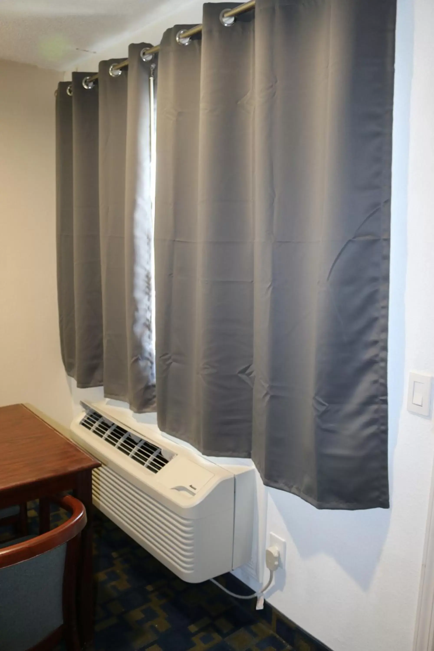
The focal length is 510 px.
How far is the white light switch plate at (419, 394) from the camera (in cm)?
134.5
